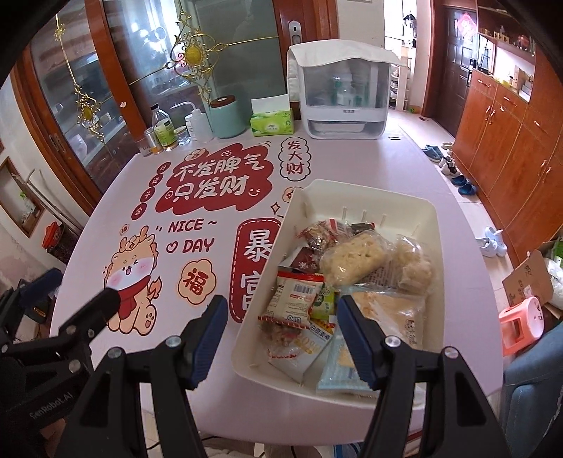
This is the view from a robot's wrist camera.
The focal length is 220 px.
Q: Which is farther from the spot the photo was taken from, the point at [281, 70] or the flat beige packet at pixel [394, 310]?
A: the point at [281, 70]
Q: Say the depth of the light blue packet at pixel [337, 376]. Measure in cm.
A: 19.3 cm
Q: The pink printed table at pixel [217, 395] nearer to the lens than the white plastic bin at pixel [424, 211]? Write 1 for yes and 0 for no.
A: 1
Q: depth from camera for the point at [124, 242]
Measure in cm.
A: 44.7 cm
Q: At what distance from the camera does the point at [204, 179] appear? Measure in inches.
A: 21.0 in
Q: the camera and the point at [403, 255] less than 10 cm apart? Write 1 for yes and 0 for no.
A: 0
